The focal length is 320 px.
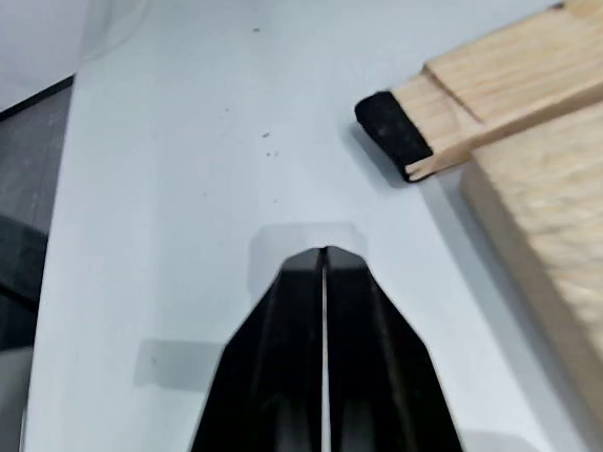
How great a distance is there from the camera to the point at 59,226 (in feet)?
0.555

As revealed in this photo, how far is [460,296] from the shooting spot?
0.329ft

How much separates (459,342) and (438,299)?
0.047ft

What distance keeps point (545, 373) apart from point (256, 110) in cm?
15.6

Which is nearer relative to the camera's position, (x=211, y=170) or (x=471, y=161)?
(x=471, y=161)

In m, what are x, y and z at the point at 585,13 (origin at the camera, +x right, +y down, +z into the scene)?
(0.108, -0.081, 0.120)

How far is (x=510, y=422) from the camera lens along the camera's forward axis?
0.270 ft

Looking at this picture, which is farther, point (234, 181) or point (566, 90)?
point (234, 181)

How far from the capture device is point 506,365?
0.290 feet

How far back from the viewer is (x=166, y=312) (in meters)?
0.128

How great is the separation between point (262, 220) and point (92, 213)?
3.72 inches

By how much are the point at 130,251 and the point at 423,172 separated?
13.1 centimetres

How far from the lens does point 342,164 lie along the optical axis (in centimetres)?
13.5

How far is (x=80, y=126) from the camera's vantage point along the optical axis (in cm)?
20.3

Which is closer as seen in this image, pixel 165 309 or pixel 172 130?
pixel 165 309

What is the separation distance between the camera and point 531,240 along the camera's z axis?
0.086 m

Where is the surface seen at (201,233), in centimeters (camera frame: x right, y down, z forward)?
(-4.4, 0.4, 14.1)

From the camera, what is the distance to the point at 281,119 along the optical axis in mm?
157

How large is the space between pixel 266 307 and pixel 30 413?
0.414 ft

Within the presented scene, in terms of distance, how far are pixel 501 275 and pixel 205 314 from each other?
105 mm

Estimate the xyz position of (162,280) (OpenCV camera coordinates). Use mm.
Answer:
(-59, 23, 136)
